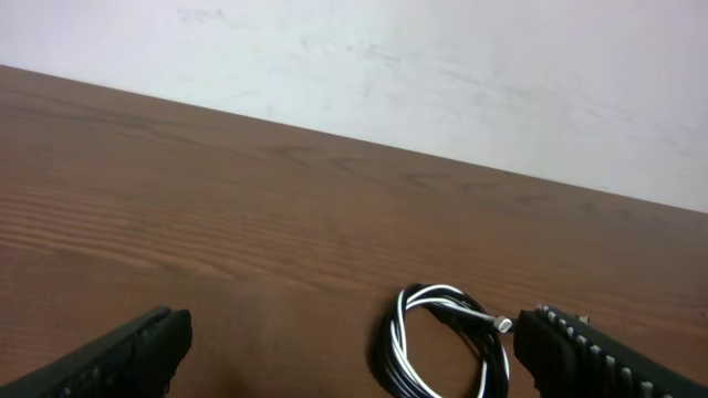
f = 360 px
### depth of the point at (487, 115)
59.0 cm

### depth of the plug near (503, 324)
29.7 cm

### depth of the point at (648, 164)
66.7 cm

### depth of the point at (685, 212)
71.9 cm

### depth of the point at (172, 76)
52.1 cm

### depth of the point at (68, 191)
33.5 cm

